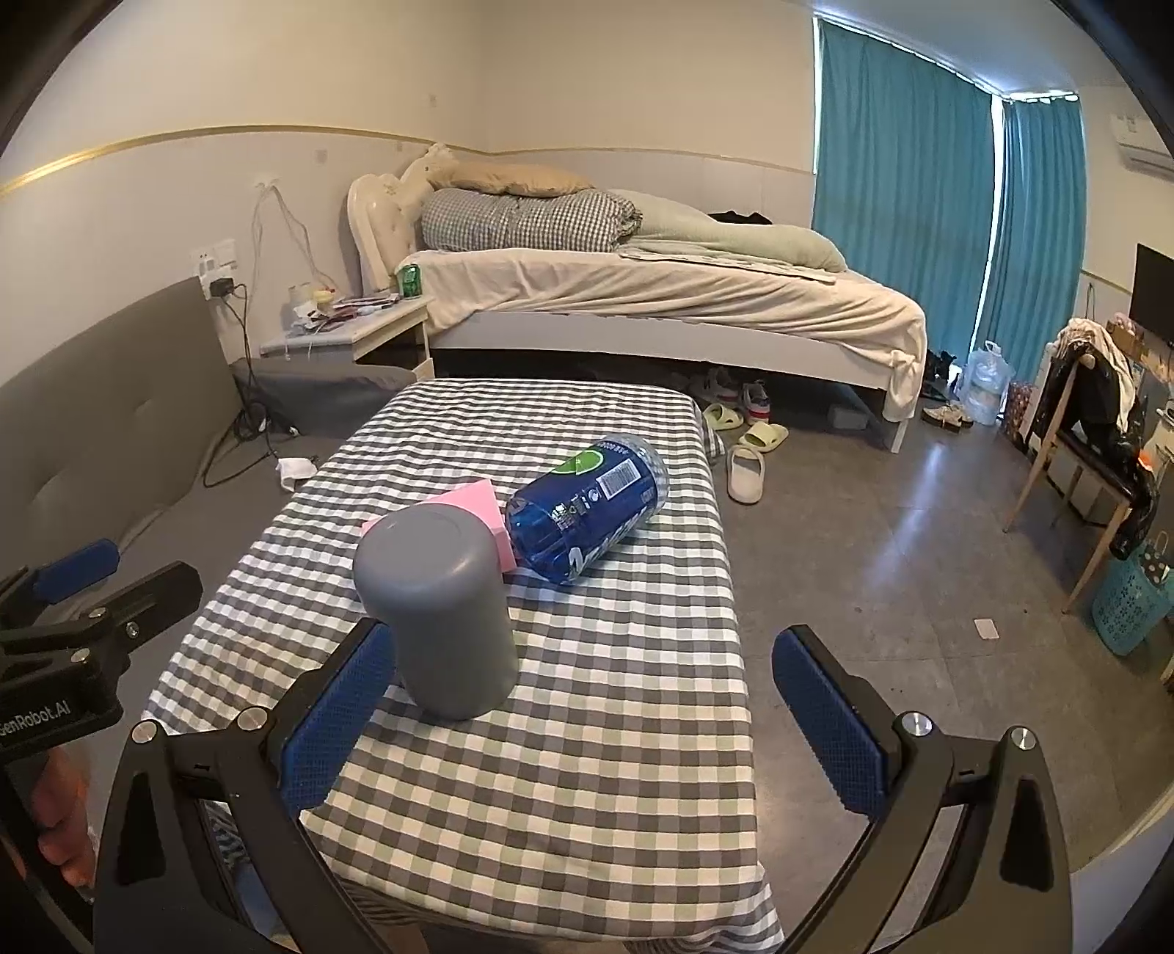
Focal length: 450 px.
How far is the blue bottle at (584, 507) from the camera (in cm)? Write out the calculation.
True size: about 6.5 cm
Edge pixels: (552, 469), (615, 543)
Size in the image = sqrt((615 - 552)^2 + (543 - 469)^2) = 97 px
Distance from the camera = focal length * true size / size in the image = 450 * 6.5 / 97 = 30.2 cm
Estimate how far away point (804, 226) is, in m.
2.301
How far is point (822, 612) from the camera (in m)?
0.899
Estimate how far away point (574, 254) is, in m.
1.418
